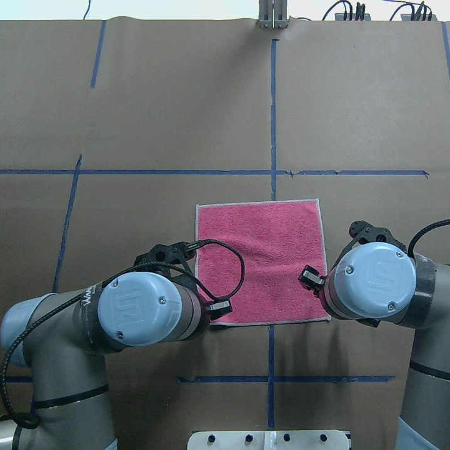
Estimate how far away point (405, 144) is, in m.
0.93
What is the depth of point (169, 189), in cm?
88.8
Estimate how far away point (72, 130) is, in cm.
93.0
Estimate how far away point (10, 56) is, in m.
0.99
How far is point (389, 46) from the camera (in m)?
1.02
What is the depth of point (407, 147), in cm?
92.6
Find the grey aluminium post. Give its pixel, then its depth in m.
(272, 14), 0.989 m
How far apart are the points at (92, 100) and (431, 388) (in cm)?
87.8
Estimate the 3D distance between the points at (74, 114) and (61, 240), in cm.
28.4
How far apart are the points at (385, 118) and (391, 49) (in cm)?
19.5
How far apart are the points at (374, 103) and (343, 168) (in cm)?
18.1
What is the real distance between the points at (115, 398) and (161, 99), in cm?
61.2
